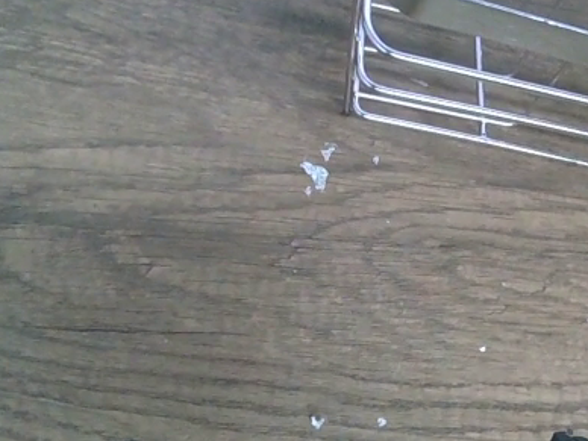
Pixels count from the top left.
Does the surface at [235, 62] lie farther from the camera than the surface at [14, 202]? yes
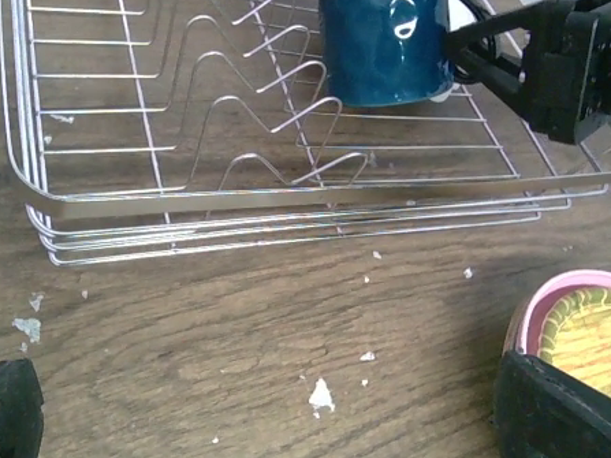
Does the surface at [455, 216] lie farther from the camera than the surface at [387, 279]? yes
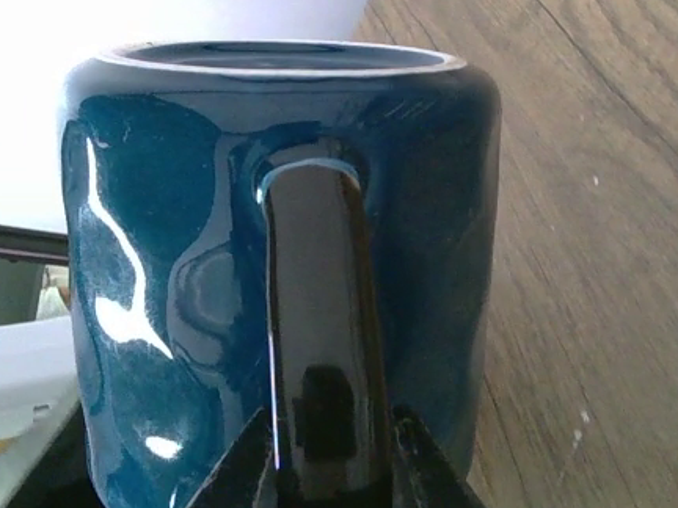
Does the surface at [586, 431] lie farther from the camera than the surface at [16, 397]? no
